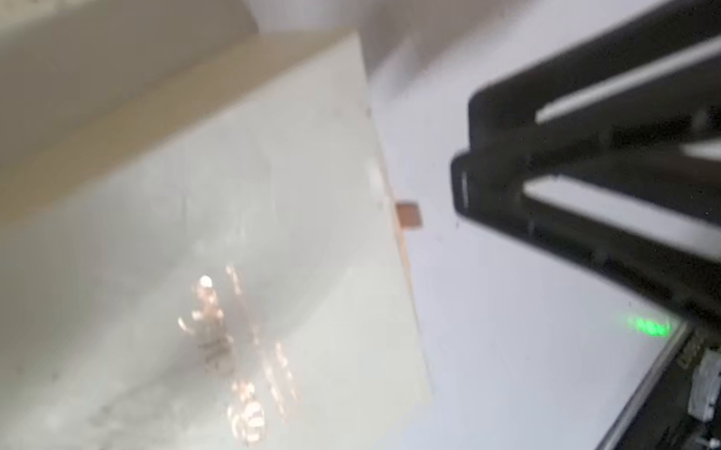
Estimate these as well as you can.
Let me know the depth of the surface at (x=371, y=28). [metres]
0.159 meters
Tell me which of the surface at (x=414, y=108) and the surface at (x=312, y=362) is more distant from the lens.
the surface at (x=414, y=108)
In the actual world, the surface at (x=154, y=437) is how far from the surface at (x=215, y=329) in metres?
0.022 meters
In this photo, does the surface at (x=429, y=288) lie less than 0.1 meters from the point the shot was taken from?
no
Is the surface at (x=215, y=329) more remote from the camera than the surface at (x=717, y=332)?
no
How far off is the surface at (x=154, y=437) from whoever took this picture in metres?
0.103 meters
